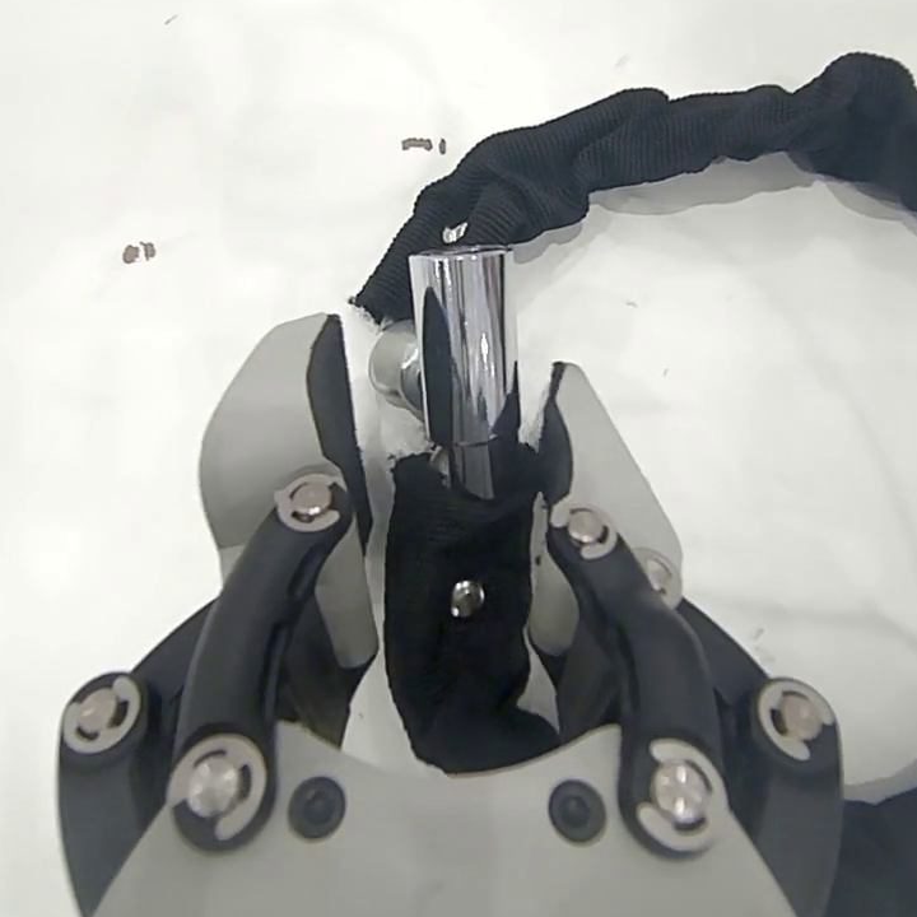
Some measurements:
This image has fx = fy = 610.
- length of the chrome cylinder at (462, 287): 4.7 cm
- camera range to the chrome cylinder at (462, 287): 11.5 cm
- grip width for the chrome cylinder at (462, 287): 1.8 cm
